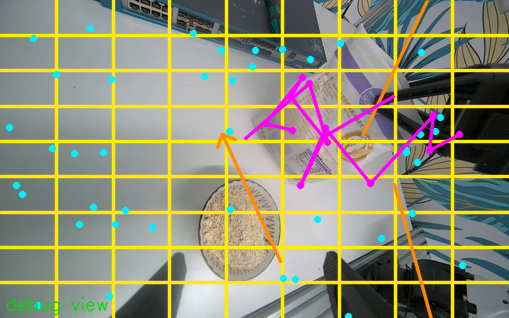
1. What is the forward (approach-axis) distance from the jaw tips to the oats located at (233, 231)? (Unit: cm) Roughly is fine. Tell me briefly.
10 centimeters.
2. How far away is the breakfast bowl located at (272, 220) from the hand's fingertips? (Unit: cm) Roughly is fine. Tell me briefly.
About 17 centimeters straight-line.
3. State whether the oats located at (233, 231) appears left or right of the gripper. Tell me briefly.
Left for the oats located at (233, 231).
